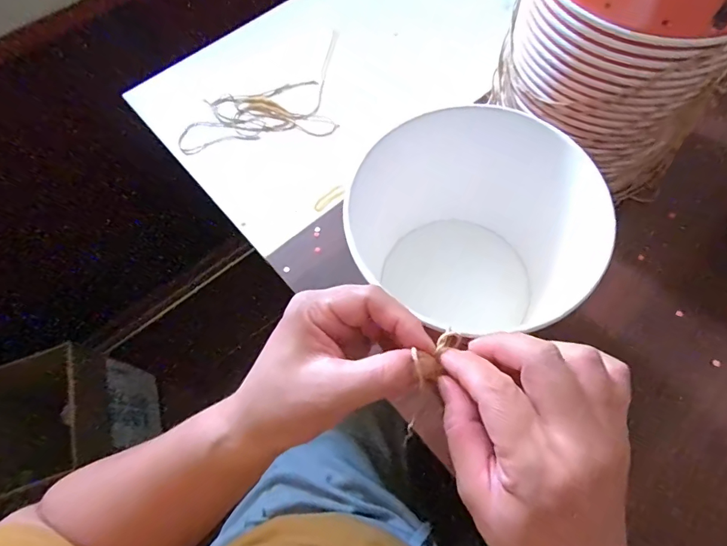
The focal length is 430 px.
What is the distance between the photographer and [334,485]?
20.00 inches

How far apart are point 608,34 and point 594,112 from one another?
55 millimetres

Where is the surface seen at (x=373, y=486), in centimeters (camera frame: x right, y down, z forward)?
(1.2, 25.0, 50.7)

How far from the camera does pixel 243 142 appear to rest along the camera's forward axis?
0.477m

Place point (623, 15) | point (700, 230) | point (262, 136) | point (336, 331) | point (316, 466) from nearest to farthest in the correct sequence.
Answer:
1. point (336, 331)
2. point (623, 15)
3. point (700, 230)
4. point (262, 136)
5. point (316, 466)

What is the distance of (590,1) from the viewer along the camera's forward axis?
0.271 m

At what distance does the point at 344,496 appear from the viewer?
1.638 feet

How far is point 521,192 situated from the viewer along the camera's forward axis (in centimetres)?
31.4

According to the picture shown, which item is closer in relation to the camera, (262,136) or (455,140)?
(455,140)

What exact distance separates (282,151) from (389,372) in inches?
13.03

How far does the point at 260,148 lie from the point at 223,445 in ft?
1.072

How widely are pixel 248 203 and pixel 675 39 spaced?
1.231 feet

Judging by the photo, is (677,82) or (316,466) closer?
(677,82)

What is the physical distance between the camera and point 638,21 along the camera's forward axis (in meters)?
0.262

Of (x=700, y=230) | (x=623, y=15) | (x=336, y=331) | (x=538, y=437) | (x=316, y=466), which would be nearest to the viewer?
(x=538, y=437)

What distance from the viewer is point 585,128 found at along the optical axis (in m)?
0.328

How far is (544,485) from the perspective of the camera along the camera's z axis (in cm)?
16.4

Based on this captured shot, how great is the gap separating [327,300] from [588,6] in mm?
255

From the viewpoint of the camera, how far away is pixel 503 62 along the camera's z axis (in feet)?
1.262

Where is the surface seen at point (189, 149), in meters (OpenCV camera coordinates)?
(-0.189, -0.133, 0.485)

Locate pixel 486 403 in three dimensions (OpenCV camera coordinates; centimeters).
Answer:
(5.4, 5.7, 18.7)

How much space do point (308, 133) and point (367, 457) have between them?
0.388 m
